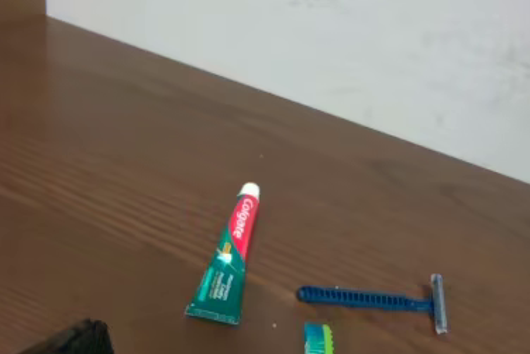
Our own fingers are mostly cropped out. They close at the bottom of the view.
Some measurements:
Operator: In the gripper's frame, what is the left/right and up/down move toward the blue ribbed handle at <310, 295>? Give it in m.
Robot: Left by 0.006 m, down by 0.149 m
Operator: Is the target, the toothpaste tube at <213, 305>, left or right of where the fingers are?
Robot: Left
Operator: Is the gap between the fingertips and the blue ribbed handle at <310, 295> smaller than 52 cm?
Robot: Yep
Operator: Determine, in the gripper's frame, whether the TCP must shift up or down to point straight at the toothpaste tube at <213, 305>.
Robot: Down
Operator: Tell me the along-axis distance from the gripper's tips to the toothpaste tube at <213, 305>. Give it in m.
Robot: 0.159 m
